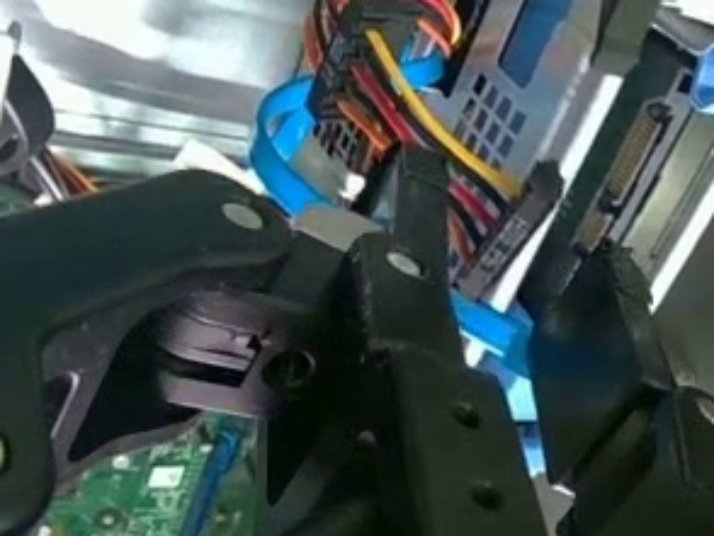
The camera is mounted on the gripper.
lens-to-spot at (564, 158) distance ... 21 cm.
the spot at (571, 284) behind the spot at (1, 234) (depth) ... 6 cm.
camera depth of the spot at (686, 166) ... 21 cm.
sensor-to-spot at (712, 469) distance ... 11 cm.
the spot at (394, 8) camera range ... 21 cm.
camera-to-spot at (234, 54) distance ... 33 cm.
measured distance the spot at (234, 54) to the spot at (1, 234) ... 24 cm.
